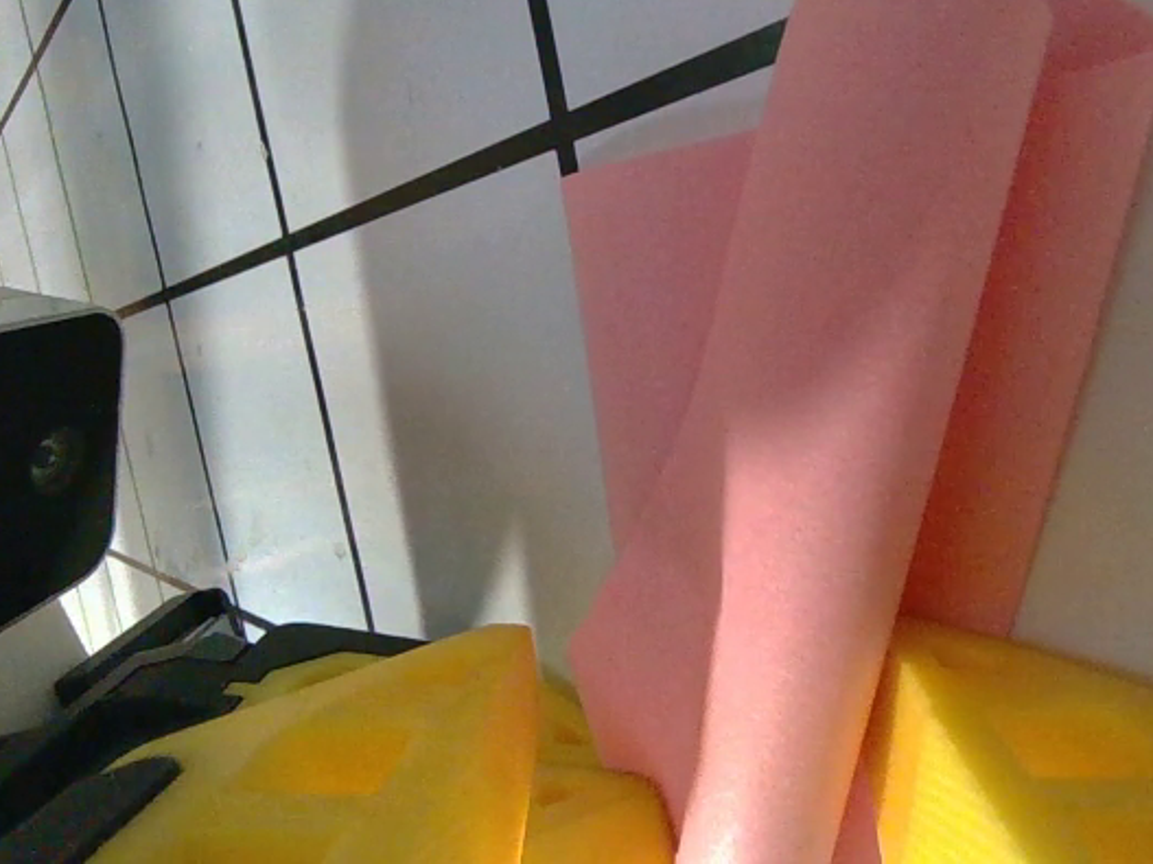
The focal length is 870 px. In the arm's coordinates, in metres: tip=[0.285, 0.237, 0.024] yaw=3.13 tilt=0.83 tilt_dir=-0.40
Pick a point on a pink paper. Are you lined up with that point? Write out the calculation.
Pink paper: at (727, 650)
Spot straight below the gripper: (716, 654)
Offset right in the picture ~ 0.001 m
Offset up in the picture ~ 0.001 m
Picture right, in the arm's axes = (cos(yaw), sin(yaw)) = (cos(3.13), sin(3.13)) = (-1.000, 0.012)
Picture up, in the arm's axes = (-sin(yaw), cos(yaw)) = (-0.012, -1.000)
Move = offset right * picture right + offset up * picture up = 0.001 * (-1.000, 0.012) + 0.001 * (-0.012, -1.000) = (-0.001, -0.001) m
Goal = tip + move = (0.285, 0.237) + (-0.001, -0.001) = (0.284, 0.236) m
Distance to move = sqrt((-0.001)**2 + (-0.001)**2) = 0.001 m
Lined up (within 0.02 m)? 0.001 < 0.02, so yes
